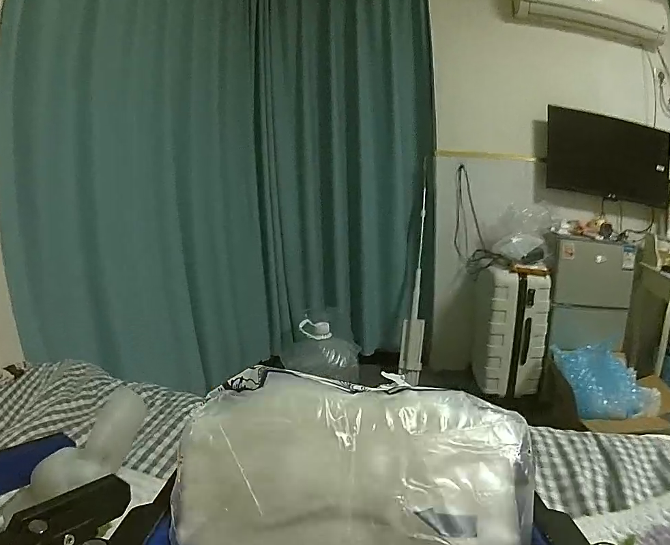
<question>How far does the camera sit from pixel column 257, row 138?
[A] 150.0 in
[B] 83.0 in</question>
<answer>B</answer>
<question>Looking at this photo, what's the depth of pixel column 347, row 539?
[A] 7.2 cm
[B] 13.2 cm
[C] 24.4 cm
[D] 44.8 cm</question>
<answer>A</answer>
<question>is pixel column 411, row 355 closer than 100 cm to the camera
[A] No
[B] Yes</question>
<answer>A</answer>
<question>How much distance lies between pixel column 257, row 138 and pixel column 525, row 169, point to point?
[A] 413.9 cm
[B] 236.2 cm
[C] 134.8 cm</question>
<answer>C</answer>
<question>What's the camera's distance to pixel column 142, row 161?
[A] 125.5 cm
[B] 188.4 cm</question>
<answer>A</answer>
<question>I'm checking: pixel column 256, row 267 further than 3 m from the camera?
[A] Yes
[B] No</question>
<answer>B</answer>
